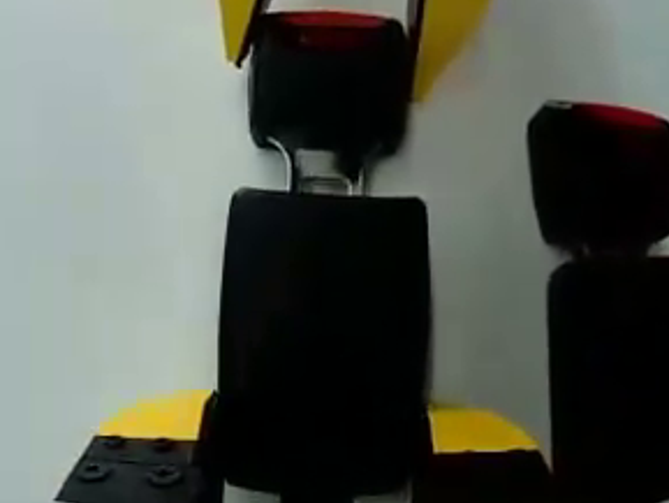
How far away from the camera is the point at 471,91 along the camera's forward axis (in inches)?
6.47

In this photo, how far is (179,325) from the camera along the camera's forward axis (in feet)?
0.439

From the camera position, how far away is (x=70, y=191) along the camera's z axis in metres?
0.143

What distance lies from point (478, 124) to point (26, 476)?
0.606 feet

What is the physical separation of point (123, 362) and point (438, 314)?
0.298ft

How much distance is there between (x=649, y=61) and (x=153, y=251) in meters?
0.219

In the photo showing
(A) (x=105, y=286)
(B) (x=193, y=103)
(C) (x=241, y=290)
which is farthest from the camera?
(B) (x=193, y=103)

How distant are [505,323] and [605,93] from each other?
10.6 cm

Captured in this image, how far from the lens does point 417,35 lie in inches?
5.41

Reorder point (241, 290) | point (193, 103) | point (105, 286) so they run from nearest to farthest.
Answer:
point (241, 290)
point (105, 286)
point (193, 103)

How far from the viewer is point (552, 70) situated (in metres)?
0.170

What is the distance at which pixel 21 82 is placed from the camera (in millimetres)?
155

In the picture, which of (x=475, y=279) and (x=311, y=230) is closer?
(x=311, y=230)

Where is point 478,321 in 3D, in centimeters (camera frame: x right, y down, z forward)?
(4.2, 2.1, 13.9)

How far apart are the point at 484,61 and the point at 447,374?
0.114m

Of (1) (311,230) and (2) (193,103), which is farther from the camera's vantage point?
(2) (193,103)

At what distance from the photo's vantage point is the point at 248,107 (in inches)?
5.66

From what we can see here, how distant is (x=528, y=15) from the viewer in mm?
179

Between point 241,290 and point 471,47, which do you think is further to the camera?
point 471,47

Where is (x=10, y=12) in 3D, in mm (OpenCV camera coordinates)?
(-148, -102, 166)

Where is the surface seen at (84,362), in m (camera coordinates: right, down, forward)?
(-0.071, 0.035, 0.127)

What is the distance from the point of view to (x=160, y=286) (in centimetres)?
13.7
